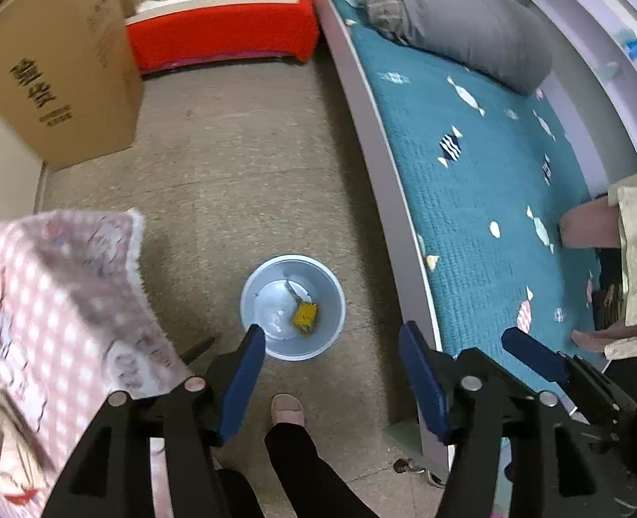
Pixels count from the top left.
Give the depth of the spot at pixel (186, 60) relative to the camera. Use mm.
863
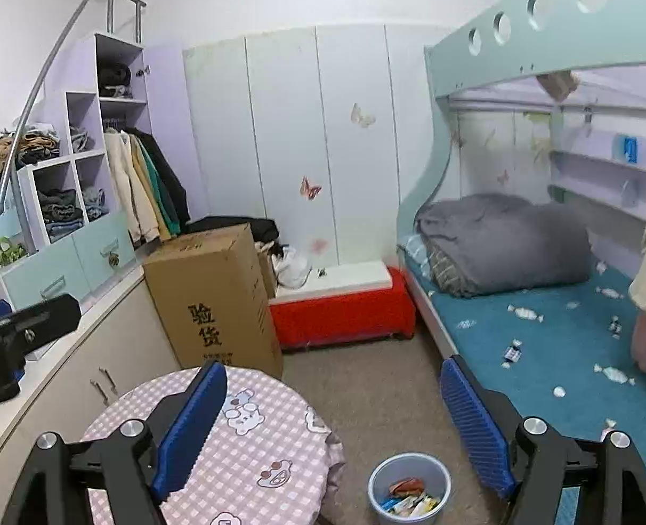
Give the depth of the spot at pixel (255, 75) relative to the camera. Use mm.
1619
